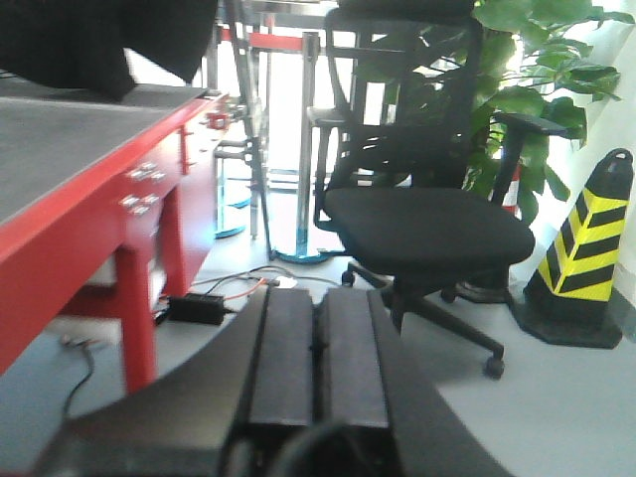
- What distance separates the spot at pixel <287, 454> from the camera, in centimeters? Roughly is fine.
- About 7 centimeters.
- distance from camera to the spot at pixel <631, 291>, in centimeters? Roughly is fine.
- About 160 centimeters.
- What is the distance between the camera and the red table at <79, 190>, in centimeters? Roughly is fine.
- About 50 centimeters.
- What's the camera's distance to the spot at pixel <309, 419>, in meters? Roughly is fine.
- About 0.07 meters.
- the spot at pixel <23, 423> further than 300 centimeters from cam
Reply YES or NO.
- NO.
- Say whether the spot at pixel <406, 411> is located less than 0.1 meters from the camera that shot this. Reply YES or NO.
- YES.
